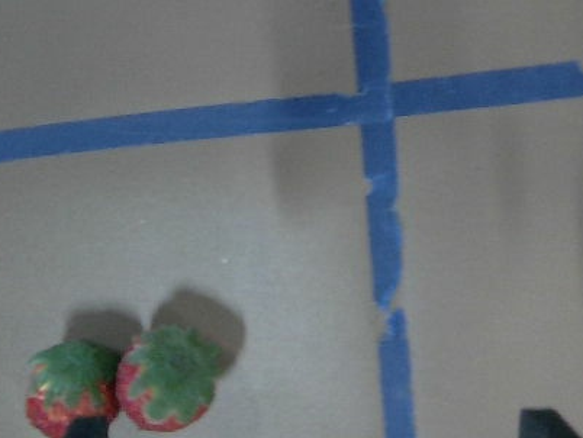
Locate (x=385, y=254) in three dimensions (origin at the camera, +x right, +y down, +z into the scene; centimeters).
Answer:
(2.8, 1.1, 20.4)

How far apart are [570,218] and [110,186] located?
0.137 m

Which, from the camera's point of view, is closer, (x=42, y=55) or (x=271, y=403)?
(x=42, y=55)

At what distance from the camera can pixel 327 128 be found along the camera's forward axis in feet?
0.643

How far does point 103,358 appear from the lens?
0.726 ft

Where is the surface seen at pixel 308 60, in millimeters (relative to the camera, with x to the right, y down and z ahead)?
(5, -45, 191)

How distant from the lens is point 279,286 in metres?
0.212

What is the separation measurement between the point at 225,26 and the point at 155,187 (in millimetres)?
54

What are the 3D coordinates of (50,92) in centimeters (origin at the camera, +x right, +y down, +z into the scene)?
(-7.5, -3.9, 20.4)

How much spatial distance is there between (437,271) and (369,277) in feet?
0.066

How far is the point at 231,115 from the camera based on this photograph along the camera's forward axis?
0.199m

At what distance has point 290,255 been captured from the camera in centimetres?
20.9

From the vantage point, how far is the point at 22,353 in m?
0.232

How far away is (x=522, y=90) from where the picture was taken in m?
0.186

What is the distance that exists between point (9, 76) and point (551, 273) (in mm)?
174

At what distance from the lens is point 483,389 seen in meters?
0.213

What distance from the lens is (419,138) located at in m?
0.193

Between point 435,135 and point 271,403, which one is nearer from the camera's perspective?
point 435,135

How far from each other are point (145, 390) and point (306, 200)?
2.89 inches

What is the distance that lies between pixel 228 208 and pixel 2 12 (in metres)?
0.092

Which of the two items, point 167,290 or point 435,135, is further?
point 167,290
